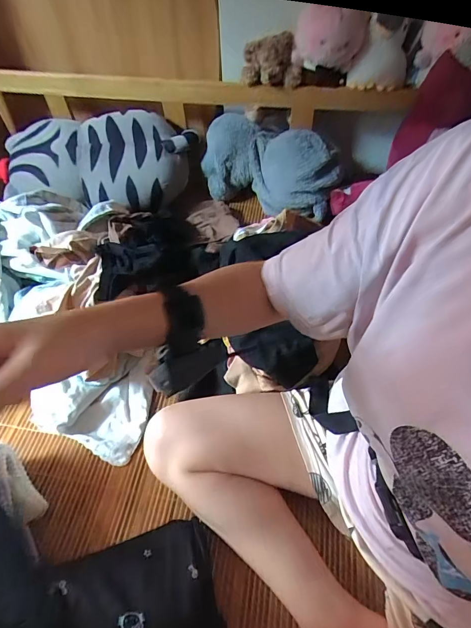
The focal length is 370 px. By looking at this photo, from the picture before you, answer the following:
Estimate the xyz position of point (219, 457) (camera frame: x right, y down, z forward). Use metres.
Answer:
(-0.023, 0.210, 0.536)

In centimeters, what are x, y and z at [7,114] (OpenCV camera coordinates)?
(-70.4, -61.7, 114.6)

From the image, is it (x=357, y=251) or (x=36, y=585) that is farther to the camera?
(x=36, y=585)

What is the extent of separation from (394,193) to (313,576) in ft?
1.66

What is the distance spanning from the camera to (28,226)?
2.588 ft

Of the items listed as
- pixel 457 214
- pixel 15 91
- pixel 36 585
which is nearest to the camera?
pixel 457 214

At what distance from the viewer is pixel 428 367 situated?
26.2 cm

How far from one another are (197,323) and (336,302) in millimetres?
131

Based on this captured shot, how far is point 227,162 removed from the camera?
100.9cm

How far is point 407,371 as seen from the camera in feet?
0.93

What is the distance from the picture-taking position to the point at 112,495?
61.2 cm

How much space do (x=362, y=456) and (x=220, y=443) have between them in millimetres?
200

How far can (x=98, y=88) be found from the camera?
114.3 centimetres

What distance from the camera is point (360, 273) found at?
30.9 centimetres

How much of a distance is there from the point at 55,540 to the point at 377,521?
0.47 m

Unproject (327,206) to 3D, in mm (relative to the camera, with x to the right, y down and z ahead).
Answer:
(240, -278, 956)

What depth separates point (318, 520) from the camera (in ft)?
1.90

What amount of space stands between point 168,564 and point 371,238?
516 millimetres

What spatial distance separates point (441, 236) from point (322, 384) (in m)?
0.40

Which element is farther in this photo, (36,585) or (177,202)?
(177,202)

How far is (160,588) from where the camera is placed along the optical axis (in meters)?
0.49

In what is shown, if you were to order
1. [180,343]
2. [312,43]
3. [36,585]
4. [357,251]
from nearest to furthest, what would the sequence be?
[357,251]
[180,343]
[36,585]
[312,43]

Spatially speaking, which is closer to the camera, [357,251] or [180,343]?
[357,251]
